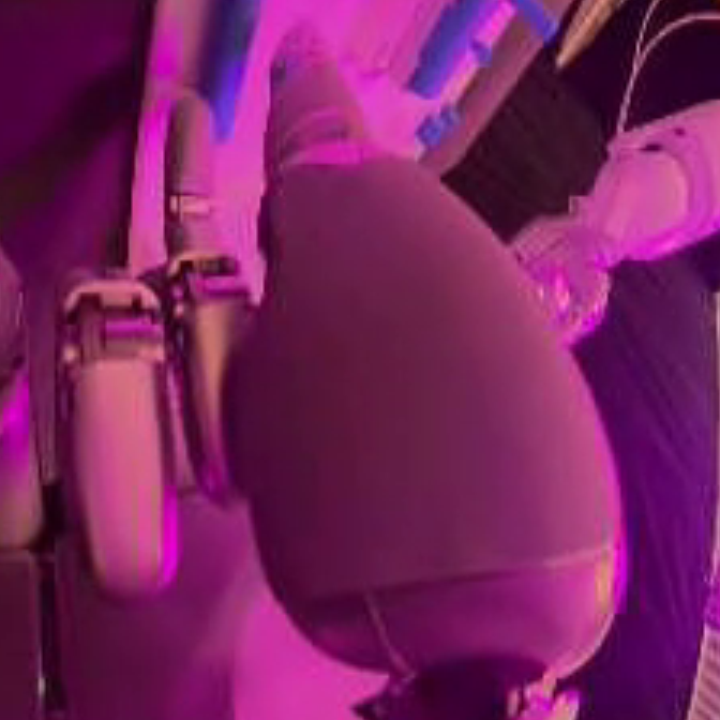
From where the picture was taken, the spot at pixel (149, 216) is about 153 millimeters away.
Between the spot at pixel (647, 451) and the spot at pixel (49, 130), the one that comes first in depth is the spot at pixel (49, 130).
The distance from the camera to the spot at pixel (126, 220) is 149 millimeters.
